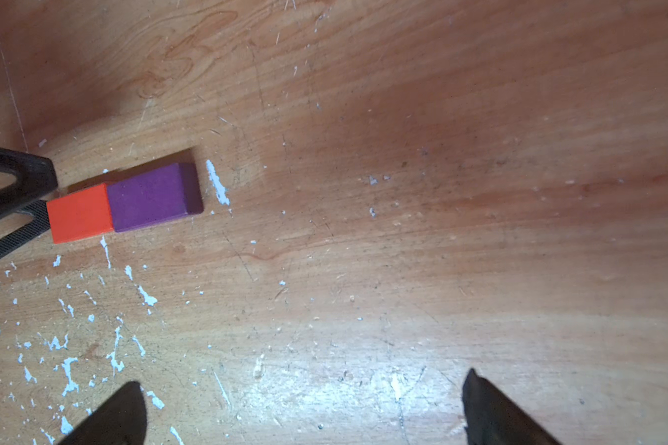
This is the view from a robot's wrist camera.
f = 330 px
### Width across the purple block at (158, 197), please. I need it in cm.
I'd say 2.9 cm.

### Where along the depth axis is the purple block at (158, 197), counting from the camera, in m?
Somewhere near 0.196 m.

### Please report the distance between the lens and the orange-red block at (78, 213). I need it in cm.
The camera is 22.2 cm from the orange-red block at (78, 213).

